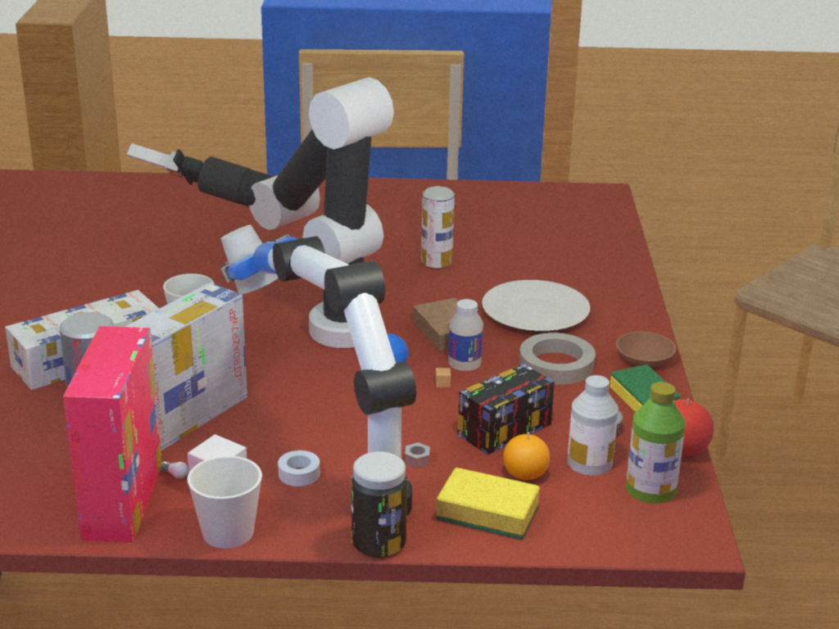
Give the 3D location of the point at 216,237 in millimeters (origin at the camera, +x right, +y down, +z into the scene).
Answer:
(-359, -136, 2444)

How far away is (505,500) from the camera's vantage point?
171.4cm

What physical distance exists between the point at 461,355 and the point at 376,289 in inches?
15.49

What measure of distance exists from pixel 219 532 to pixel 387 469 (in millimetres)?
221

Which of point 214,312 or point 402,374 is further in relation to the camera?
point 214,312

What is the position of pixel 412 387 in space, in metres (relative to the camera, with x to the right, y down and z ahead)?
(-0.008, 0.088, 1.651)

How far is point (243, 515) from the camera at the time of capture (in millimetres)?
1653

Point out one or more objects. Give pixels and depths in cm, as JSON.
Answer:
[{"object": "bottle", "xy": [592, 428], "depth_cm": 179.0}, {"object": "box", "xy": [505, 408], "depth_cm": 184.6}]

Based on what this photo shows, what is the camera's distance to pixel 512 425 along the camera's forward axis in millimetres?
1871

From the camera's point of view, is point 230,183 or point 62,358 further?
point 230,183

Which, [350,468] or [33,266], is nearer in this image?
[350,468]

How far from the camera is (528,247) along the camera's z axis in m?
2.433

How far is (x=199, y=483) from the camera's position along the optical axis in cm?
168.7

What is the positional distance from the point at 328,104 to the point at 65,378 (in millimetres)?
556

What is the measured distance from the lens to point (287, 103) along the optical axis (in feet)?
12.592

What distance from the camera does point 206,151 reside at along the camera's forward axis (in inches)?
202.90

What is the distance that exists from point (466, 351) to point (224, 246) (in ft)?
1.301

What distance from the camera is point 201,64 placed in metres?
6.051
